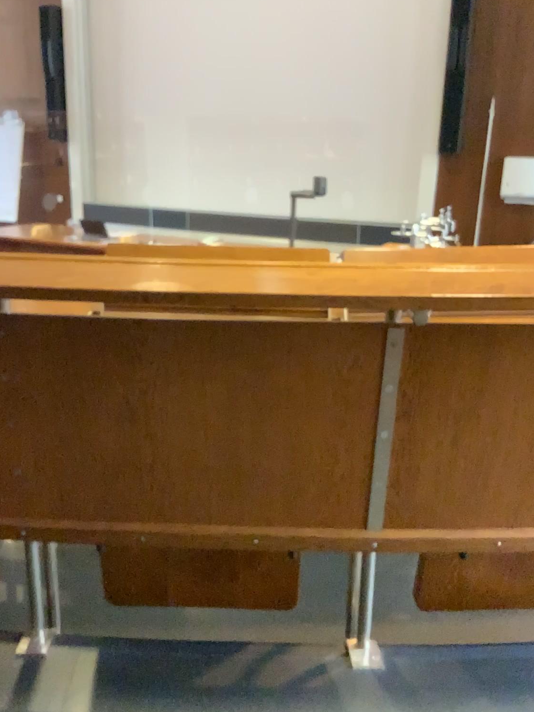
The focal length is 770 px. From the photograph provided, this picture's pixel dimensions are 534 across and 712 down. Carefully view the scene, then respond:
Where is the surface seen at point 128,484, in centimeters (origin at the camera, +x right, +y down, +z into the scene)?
(-25, 23, 140)

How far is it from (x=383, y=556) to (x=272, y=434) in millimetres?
849

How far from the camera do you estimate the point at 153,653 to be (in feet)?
4.88

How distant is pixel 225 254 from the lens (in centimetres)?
123

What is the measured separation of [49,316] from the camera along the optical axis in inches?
51.6

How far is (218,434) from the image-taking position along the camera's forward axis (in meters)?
1.36

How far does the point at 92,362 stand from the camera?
131cm

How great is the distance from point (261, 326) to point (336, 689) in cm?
69

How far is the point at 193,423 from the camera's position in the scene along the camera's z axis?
4.42 feet

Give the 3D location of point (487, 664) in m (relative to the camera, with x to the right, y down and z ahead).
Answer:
(0.43, 0.60, 1.50)

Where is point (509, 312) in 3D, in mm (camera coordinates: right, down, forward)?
(350, -63, 1137)

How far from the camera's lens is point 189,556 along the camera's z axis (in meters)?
1.58

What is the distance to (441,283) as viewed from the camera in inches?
45.7

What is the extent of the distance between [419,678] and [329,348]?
0.66 metres

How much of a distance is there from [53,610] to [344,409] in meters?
0.95

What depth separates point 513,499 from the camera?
4.71 feet

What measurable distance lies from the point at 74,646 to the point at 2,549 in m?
0.68

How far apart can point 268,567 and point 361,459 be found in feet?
1.19
